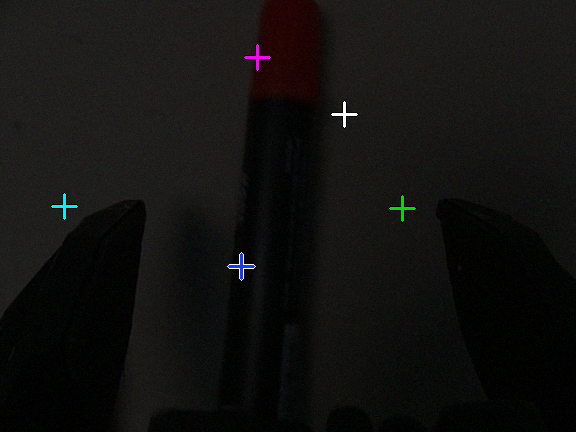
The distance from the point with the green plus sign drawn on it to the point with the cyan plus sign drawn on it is 90 millimeters.
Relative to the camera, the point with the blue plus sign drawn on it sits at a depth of 121 millimeters.
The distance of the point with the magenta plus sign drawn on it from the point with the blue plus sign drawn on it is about 53 millimeters.
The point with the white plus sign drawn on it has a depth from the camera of 136 millimeters.
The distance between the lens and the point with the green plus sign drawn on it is 133 millimeters.
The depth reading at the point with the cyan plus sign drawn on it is 134 millimeters.
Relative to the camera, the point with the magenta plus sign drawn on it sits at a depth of 129 millimeters.
